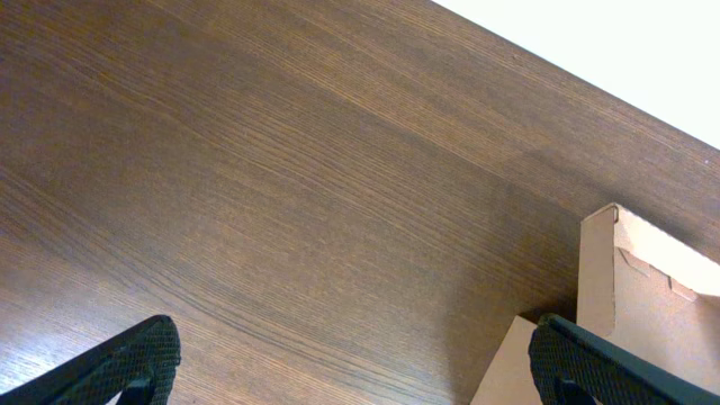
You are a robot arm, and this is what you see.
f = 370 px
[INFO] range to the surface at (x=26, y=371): 0.355 meters
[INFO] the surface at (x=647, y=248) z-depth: 0.375 meters
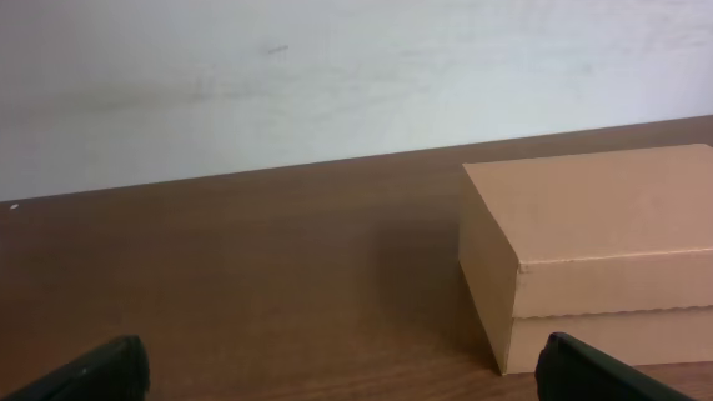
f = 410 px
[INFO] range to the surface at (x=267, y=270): 0.404 meters
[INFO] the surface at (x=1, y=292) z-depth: 0.410 meters
